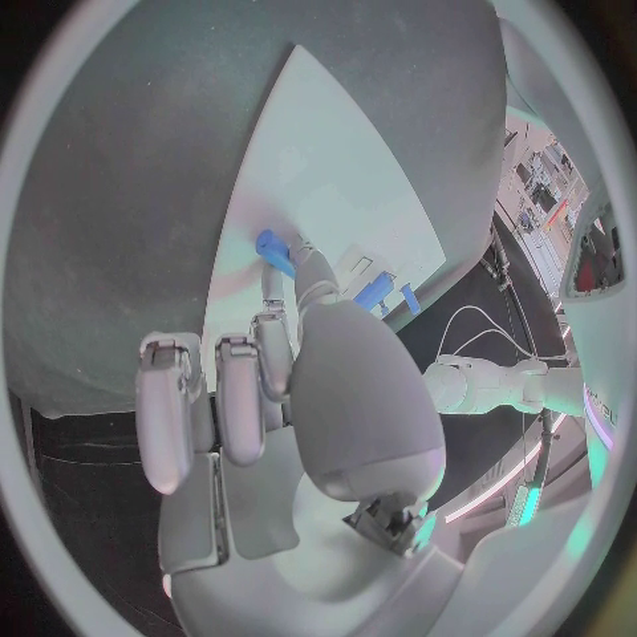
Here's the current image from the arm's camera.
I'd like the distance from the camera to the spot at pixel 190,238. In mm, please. Roughly 93 millimeters.
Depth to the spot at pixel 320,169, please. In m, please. About 0.092 meters.
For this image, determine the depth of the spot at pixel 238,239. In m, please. It's about 0.107 meters away.
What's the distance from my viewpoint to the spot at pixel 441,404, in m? I'd estimate 0.320 meters.
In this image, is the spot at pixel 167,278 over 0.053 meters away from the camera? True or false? True
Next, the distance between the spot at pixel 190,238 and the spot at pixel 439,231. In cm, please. Straight line: 29.0 centimeters.
